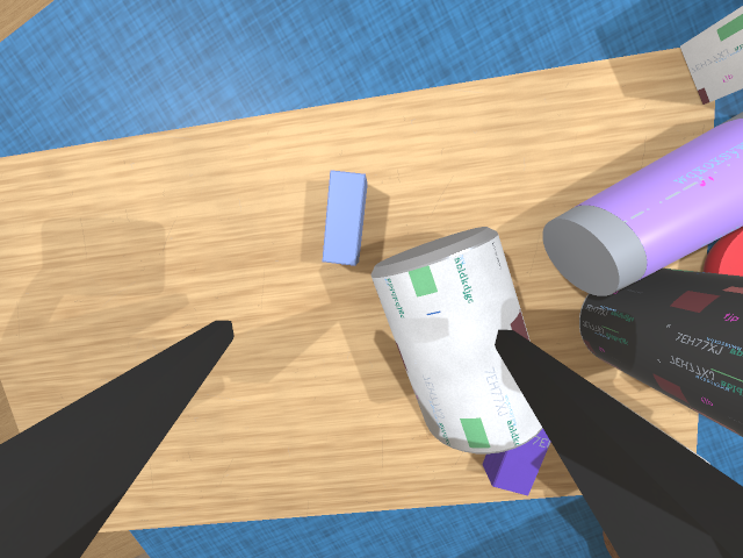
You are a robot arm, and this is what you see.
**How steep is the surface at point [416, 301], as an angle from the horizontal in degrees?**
About 30 degrees.

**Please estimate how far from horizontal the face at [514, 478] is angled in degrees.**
About 0 degrees.

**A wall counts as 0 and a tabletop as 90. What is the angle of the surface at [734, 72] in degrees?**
About 0 degrees.

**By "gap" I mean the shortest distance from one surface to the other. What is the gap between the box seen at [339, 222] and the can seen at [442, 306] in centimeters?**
About 1.2 cm.

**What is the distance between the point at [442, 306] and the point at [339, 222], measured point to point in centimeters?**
About 8.1 cm.

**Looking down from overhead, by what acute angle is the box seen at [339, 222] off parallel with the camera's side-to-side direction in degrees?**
About 83 degrees.

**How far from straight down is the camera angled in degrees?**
About 9 degrees.

